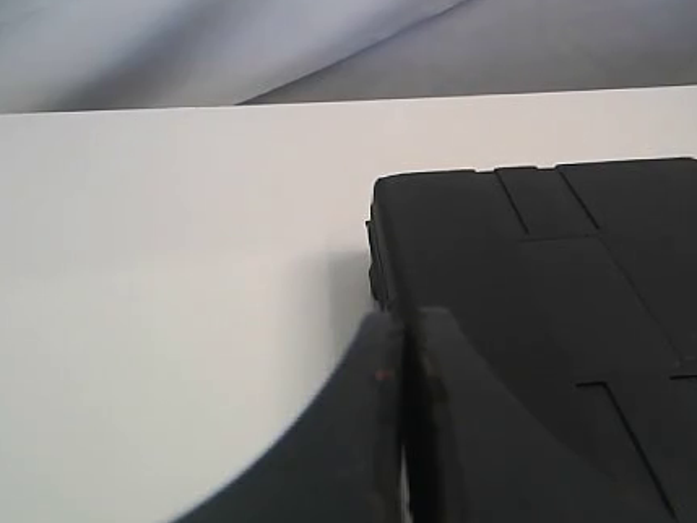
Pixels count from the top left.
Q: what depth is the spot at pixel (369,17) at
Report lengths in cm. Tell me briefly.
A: Maybe 91.0 cm.
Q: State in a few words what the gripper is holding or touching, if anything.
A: Nothing clearly held; the jaws look closed
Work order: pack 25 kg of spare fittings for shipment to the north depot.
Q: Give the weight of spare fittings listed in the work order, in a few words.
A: 25 kg
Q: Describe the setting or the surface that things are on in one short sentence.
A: A plain white tabletop with pale grey and white material behind it.
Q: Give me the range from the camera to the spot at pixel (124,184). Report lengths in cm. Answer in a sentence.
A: It's about 57.4 cm away.
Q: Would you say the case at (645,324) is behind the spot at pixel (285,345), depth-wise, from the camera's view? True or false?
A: false
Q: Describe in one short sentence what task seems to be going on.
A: The gripper seems to be approaching a black case, perhaps to handle or open it.
